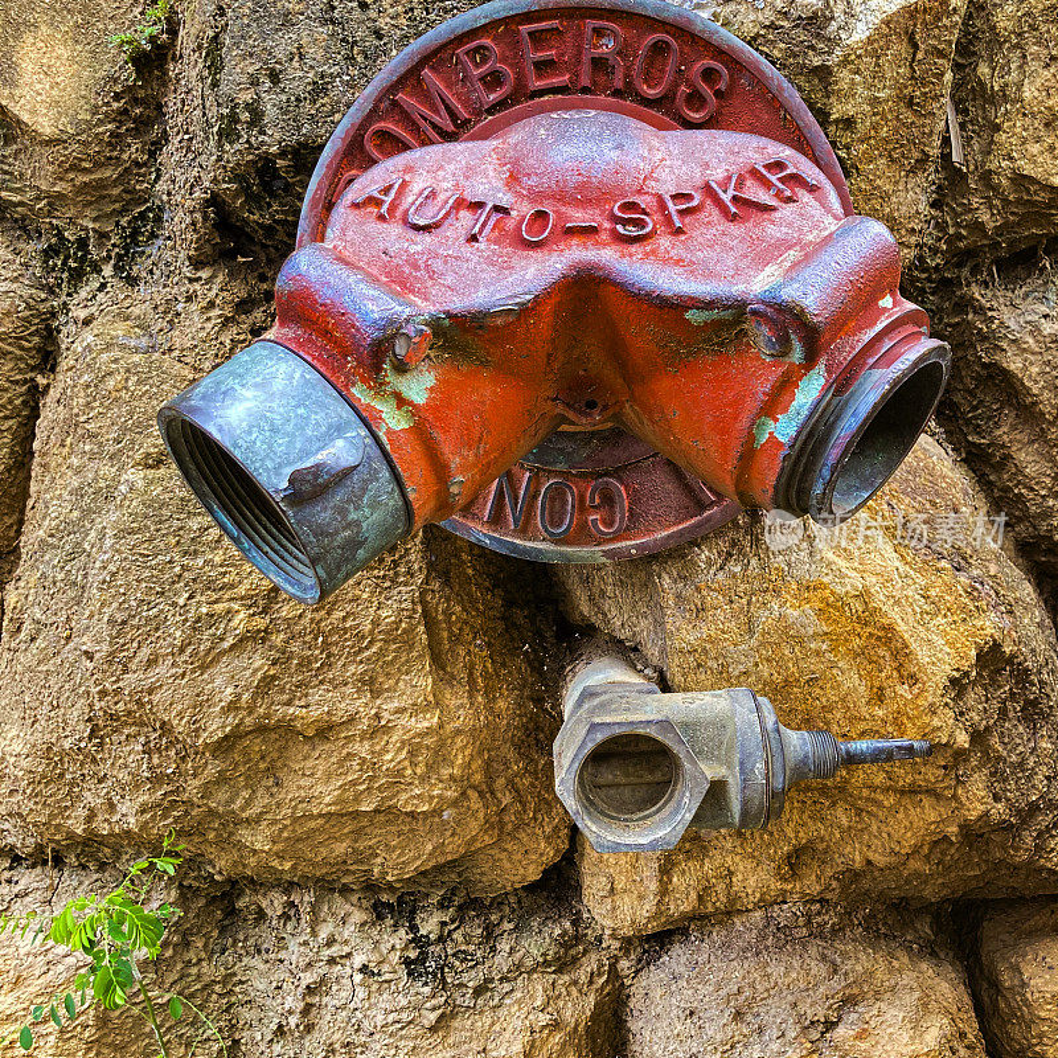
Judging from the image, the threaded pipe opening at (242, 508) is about 83 millimeters long.
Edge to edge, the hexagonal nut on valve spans 53 millimeters.
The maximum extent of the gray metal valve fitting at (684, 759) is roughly 140 millimeters.
